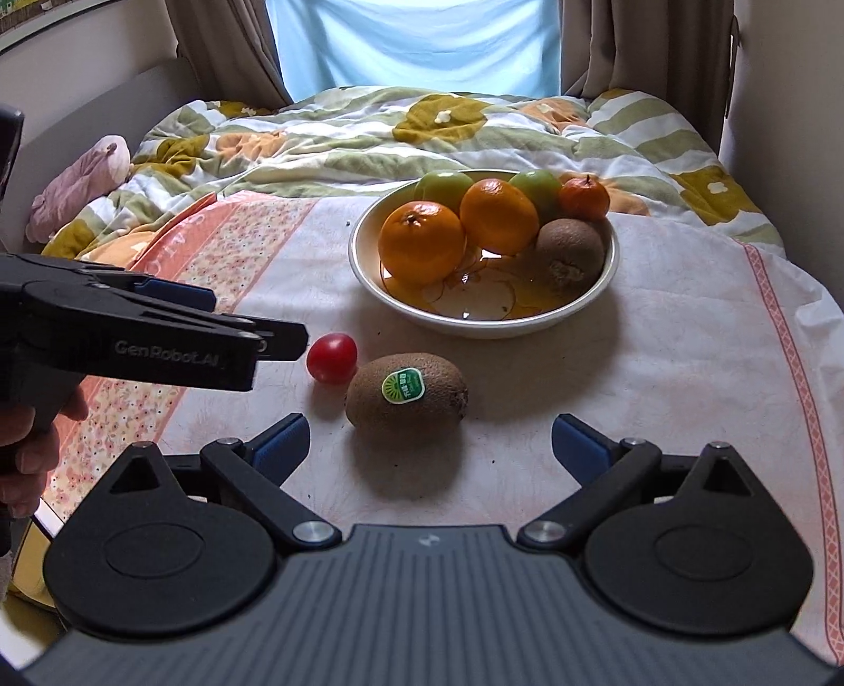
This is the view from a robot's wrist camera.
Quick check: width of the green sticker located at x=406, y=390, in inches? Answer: 0.9in.
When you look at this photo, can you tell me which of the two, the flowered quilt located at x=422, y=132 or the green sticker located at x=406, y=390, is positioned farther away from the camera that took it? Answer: The flowered quilt.
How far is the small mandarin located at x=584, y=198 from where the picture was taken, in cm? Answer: 26.1cm.
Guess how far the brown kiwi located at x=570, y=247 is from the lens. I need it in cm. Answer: 24.4cm.
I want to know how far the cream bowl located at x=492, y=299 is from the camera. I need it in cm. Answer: 27.2cm.
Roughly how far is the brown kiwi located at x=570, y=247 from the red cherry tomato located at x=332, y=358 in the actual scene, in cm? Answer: 16.8cm.
